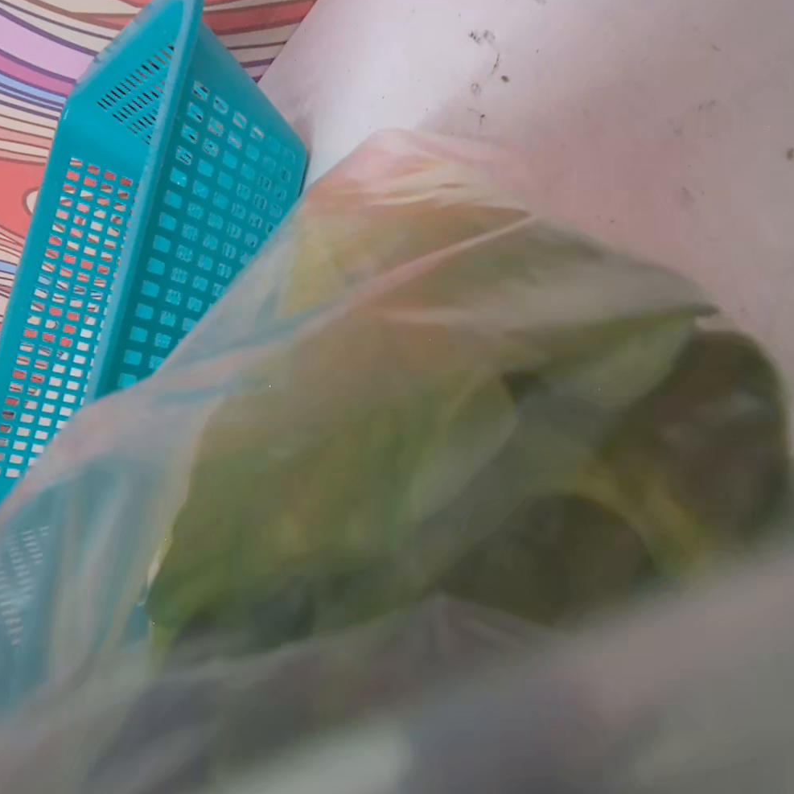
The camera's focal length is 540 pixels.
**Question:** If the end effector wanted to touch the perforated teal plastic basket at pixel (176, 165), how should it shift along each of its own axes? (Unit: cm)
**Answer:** Left: 7.2 cm, up: 4.0 cm, forward: 21.0 cm

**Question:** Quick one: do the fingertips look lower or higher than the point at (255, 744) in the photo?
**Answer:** Higher

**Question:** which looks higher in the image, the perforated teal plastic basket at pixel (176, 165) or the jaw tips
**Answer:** The perforated teal plastic basket at pixel (176, 165)

